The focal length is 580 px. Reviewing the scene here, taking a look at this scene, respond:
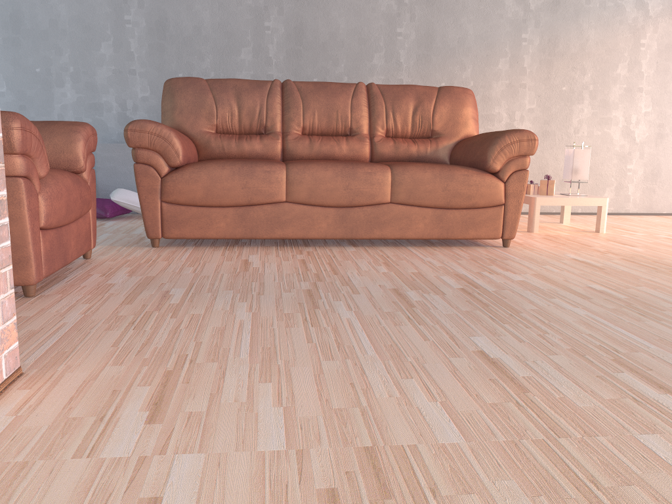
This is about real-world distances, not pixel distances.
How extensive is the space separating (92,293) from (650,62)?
4.90 m

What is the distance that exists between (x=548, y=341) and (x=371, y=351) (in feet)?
1.71

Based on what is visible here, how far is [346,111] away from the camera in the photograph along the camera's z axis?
3701mm

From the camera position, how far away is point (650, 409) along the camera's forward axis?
1.22 m

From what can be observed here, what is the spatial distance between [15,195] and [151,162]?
1.10m

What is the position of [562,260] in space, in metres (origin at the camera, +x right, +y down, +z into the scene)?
(1.14, 0.04, 2.92)

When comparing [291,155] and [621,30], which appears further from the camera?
[621,30]

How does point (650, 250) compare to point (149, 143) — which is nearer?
point (149, 143)

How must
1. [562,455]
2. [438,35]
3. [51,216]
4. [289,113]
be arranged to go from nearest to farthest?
1. [562,455]
2. [51,216]
3. [289,113]
4. [438,35]

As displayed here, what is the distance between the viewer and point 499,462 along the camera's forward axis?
1.00m

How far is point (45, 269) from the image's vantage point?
6.78ft

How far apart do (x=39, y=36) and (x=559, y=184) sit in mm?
4340

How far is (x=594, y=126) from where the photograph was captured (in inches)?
197

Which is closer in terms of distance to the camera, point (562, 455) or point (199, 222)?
point (562, 455)

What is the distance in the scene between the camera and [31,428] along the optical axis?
3.57 feet

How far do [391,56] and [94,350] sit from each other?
3827 mm

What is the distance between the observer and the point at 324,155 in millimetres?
3604

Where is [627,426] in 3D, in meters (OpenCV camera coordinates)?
(0.57, 0.34, 1.15)

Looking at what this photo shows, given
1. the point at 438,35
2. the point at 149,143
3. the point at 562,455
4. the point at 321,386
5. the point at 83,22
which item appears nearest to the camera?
the point at 562,455

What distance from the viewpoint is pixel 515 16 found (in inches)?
187

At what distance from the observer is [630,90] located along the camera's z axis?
16.3 ft

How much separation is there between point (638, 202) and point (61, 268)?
474cm

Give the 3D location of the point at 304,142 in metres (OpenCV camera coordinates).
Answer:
(-0.20, -0.68, 3.61)
